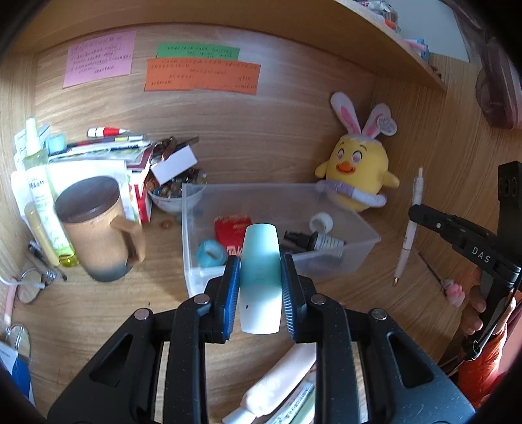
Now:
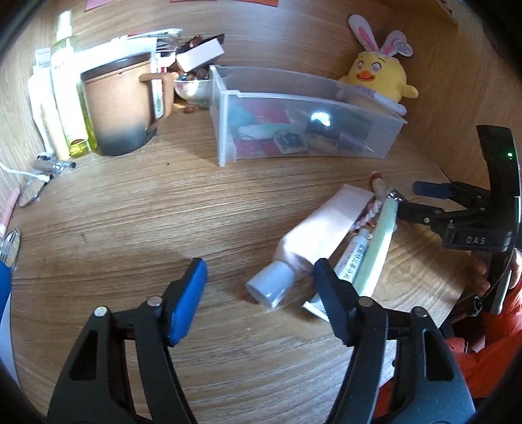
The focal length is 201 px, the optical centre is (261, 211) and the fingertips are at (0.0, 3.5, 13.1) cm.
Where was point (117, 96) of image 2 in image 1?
[94, 241]
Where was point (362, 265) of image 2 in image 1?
[305, 404]
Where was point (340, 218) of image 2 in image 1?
[292, 371]
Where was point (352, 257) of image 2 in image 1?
[297, 400]
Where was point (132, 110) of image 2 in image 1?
[109, 252]
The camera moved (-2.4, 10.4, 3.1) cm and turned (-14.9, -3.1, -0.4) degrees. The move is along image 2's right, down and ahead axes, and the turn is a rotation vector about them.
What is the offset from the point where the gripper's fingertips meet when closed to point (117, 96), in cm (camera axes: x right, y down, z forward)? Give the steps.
Match in image 1: (94, 241)
Lens distortion: too large to triangulate
Depth by eye: about 13.9 cm
Right of the camera: about -14.5 cm
Down from the camera: about -11.7 cm
From the fingertips = (right, down, depth) - fingertips = (-14.5, -11.7, 13.9) - (0.0, 3.5, 13.1) = (-14.5, -15.2, 0.8) cm
Would the fingertips close on that exact spot? no
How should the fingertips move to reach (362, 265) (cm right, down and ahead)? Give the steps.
Match in image 1: (305, 404)
Lens distortion: too large to triangulate
Depth by eye: about 12.3 cm
Right of the camera: about 7.0 cm
Down from the camera: about 3.7 cm
From the fingertips = (right, down, depth) - fingertips = (7.0, 3.7, 12.3) - (0.0, 3.5, 13.1) = (7.0, 0.2, -0.8) cm
Would the fingertips close on that exact spot? no
